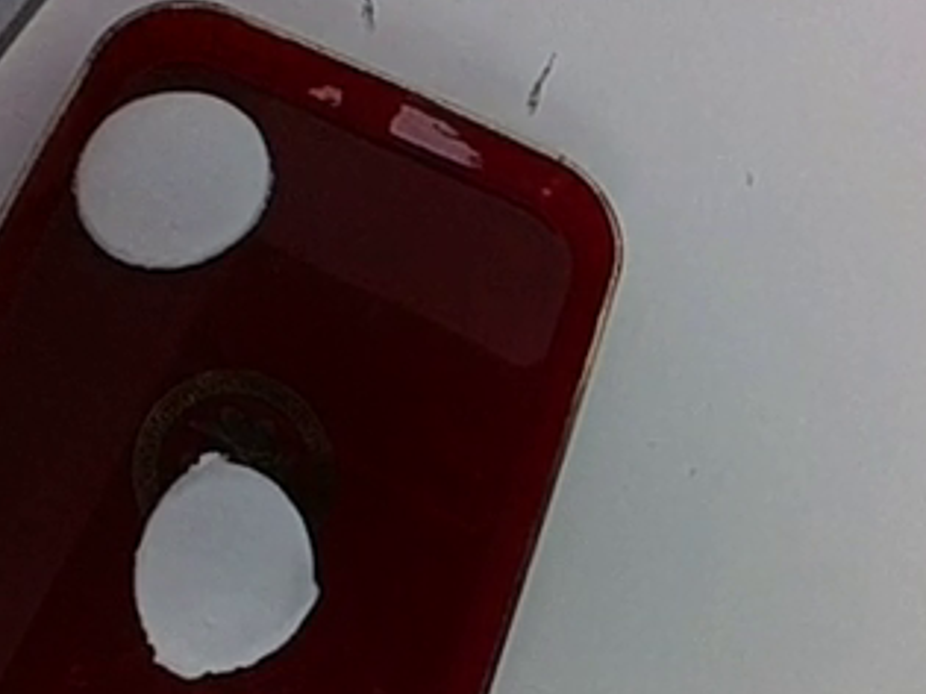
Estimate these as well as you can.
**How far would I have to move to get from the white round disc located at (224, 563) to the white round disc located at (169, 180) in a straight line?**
approximately 108 millimeters

